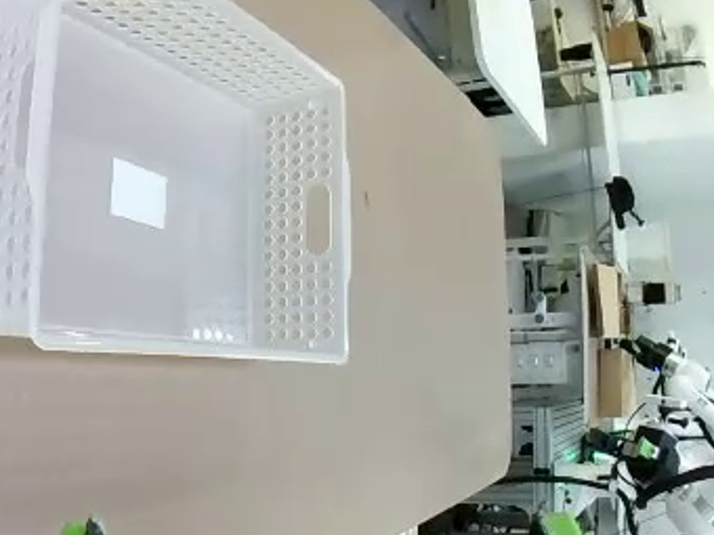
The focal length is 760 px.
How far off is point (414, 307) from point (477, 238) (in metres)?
0.276

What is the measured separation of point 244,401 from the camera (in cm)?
54.2

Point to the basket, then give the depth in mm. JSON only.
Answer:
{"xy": [1, 170], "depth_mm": 315}

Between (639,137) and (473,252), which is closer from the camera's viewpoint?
(473,252)

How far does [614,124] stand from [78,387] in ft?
13.310

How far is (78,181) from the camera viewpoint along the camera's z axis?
411 mm

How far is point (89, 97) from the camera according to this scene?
42.2cm

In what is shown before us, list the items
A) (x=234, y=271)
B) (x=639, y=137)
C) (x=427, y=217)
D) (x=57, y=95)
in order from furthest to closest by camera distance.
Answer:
(x=639, y=137) > (x=427, y=217) > (x=234, y=271) > (x=57, y=95)

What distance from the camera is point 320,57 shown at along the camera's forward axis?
690 millimetres

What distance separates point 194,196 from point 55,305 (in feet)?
0.483

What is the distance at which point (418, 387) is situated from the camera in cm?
84.6

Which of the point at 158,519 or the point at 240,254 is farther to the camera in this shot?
the point at 240,254

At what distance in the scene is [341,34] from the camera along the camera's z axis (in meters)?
0.735

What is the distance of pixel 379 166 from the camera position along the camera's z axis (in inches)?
31.25

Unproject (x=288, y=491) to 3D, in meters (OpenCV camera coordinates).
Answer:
(-0.053, 0.177, 0.582)

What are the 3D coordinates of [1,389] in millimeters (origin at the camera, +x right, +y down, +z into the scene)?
(-177, 59, 348)

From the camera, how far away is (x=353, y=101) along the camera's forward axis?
2.458 feet

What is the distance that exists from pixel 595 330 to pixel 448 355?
198.2cm
